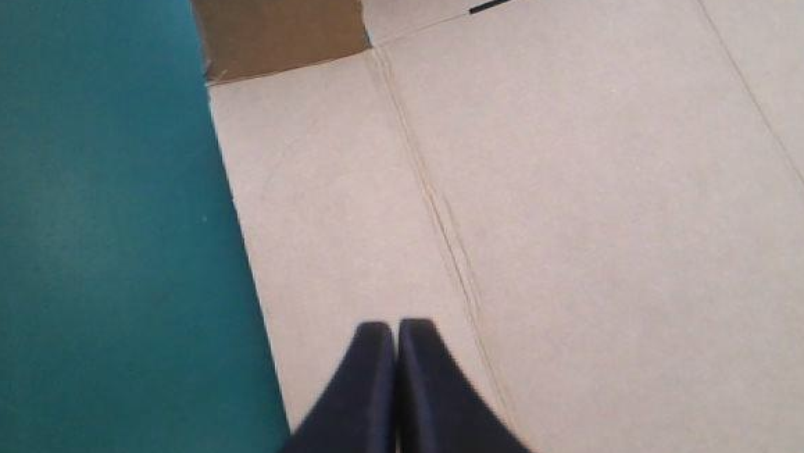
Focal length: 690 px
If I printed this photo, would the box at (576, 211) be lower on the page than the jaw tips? No.
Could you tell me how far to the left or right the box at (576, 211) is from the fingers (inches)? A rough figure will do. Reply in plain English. The left-right offset of the box at (576, 211) with respect to the end effector is 4 inches right.
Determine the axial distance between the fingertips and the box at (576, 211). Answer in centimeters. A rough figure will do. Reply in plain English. Only counting the approach direction, the box at (576, 211) is forward of the fingertip plane by 22 centimeters.
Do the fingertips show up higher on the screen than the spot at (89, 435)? Yes.
